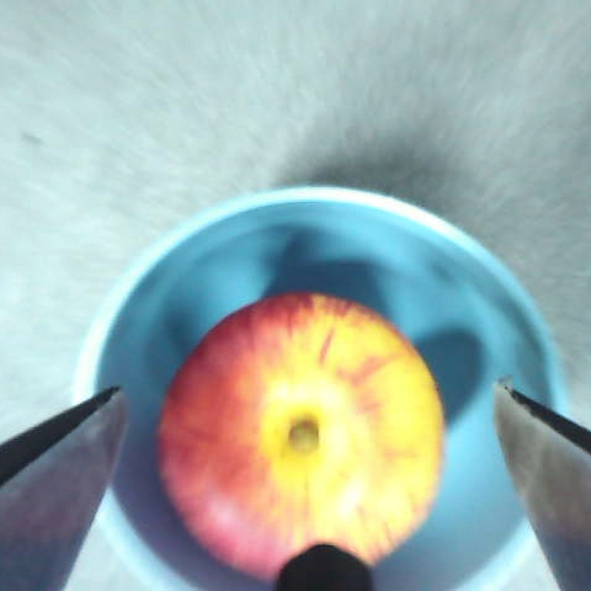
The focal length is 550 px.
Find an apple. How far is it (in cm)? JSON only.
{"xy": [302, 430], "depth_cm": 12.7}
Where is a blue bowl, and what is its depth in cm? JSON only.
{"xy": [371, 249], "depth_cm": 17.2}
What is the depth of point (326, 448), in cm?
12.7
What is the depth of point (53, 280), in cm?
19.0
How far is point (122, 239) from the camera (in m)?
0.186
